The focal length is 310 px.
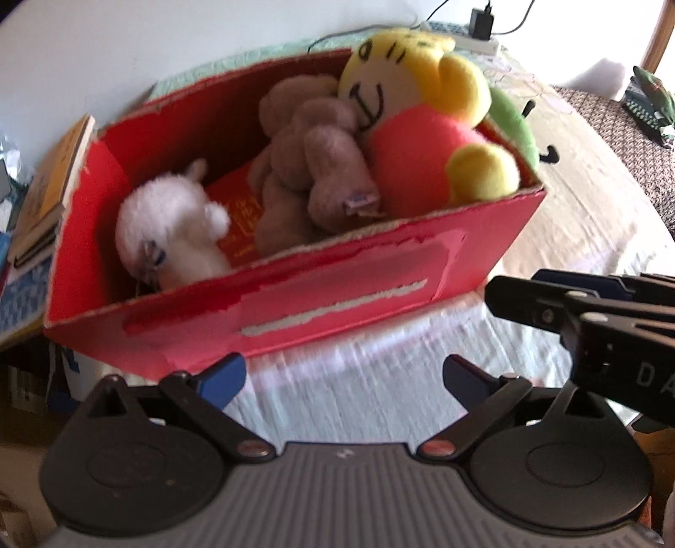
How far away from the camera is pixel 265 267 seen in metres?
0.127

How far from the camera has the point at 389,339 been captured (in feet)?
0.787

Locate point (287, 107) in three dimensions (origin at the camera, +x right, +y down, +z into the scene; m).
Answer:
(-0.045, -0.127, 0.204)

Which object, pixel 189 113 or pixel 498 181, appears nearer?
pixel 498 181

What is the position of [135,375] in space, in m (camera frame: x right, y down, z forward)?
(-0.188, 0.085, 0.221)

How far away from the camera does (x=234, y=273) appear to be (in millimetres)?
124

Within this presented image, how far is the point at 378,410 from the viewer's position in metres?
0.217

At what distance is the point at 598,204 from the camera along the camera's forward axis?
30.7 cm

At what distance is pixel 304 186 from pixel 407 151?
0.236 ft

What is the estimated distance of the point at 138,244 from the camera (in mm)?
169

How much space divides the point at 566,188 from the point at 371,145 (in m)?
0.294

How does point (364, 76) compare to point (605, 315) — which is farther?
point (364, 76)

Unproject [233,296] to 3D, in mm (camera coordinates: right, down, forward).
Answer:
(-52, 7, 134)

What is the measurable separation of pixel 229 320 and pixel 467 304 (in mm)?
187

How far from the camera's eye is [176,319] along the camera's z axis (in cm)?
12.9

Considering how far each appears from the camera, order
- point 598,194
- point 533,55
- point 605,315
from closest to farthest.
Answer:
point 605,315, point 598,194, point 533,55

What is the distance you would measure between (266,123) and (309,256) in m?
0.150

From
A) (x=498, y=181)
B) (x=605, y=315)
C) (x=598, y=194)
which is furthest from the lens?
(x=598, y=194)

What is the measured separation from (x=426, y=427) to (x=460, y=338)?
7.7 cm

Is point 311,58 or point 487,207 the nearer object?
point 487,207

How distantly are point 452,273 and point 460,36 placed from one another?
1.868 feet

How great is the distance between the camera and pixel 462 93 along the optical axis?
0.497ft

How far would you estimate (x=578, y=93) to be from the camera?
0.682m
